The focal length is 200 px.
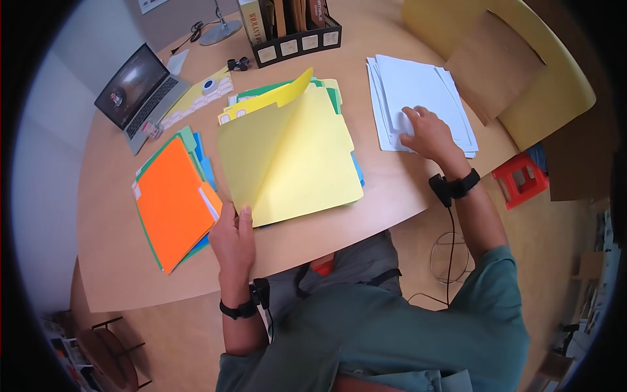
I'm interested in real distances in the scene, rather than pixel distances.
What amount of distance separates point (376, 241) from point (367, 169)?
26.8 centimetres

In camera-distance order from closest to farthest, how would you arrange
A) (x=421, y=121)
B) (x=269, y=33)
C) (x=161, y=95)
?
1. (x=421, y=121)
2. (x=269, y=33)
3. (x=161, y=95)

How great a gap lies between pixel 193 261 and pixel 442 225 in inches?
52.38

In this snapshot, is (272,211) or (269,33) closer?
(272,211)

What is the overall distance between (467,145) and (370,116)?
0.28m

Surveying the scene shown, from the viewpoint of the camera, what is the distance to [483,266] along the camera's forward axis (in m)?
0.25

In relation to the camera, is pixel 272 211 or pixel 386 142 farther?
pixel 386 142

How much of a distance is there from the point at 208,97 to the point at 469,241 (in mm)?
763

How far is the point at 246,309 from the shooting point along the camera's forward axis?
0.32 meters

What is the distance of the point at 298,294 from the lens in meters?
0.52

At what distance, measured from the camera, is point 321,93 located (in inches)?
17.04

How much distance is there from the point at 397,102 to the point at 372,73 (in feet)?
0.42

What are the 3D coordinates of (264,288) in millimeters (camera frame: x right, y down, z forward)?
(-106, 177, 356)

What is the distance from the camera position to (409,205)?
409 mm

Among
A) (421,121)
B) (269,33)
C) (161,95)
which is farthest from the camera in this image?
(161,95)

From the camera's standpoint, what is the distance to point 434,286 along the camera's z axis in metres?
1.07

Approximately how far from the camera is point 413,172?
1.402ft

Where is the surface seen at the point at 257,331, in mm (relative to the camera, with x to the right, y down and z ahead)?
(-127, 277, 335)

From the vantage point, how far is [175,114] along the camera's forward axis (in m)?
0.48

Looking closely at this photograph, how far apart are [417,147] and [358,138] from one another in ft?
0.45

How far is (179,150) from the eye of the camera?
428 millimetres

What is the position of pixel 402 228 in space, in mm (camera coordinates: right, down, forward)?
(511, 189, 1148)
